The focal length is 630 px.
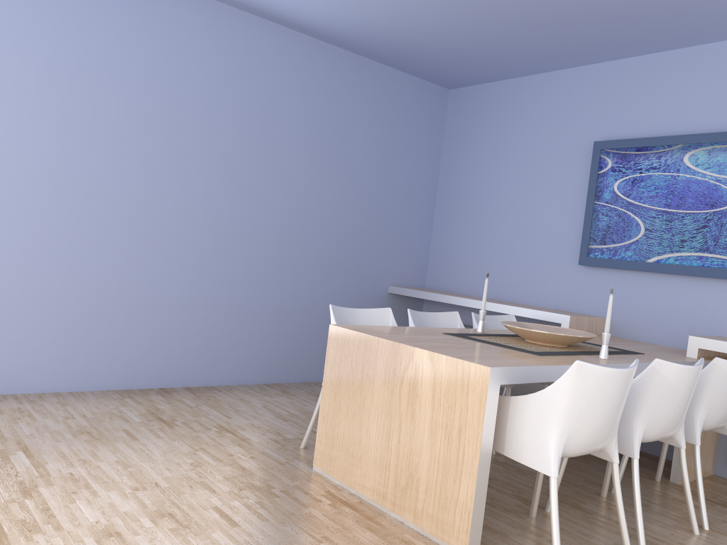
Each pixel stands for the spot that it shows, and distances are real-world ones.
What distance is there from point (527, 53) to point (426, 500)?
11.3 feet

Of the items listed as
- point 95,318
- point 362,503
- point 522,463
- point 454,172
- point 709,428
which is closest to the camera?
point 522,463

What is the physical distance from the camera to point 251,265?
4696 millimetres

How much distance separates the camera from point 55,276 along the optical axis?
385 cm

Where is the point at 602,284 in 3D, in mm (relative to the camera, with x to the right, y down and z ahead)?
(1708, 89, 4502)

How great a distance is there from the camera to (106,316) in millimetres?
4066

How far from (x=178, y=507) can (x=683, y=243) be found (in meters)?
3.36

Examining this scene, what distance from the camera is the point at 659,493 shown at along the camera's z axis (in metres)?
3.35

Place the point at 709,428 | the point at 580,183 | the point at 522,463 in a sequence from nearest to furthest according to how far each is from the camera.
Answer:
the point at 522,463
the point at 709,428
the point at 580,183

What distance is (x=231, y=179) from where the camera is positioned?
14.9ft

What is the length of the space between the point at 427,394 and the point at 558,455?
545 millimetres

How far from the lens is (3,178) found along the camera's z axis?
363 cm

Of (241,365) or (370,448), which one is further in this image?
(241,365)

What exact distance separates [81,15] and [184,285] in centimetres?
180

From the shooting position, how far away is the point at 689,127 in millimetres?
4120

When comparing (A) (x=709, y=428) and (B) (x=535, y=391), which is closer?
(A) (x=709, y=428)

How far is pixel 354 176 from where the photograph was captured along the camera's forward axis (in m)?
5.22

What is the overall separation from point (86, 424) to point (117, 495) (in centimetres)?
99

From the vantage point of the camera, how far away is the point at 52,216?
12.5 feet

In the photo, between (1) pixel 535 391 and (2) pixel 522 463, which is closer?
(2) pixel 522 463

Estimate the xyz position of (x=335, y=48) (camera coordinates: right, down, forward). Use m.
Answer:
(-0.22, -1.77, 4.99)

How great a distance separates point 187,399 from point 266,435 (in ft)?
2.77

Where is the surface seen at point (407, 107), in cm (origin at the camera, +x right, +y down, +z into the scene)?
(38, -145, 552)
